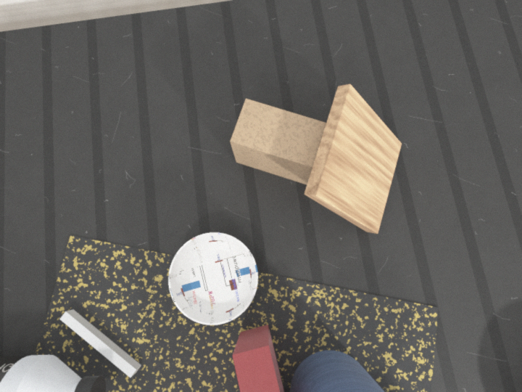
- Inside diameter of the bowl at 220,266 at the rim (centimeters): 7.9
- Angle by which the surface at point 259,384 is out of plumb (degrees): 90
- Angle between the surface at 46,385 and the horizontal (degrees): 52
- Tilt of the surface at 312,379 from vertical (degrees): 0
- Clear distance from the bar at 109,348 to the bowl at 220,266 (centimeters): 6.9
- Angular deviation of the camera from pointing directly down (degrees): 11
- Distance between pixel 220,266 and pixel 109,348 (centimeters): 12.6
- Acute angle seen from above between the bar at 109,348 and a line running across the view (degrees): 35
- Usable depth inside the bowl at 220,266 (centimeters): 2.1
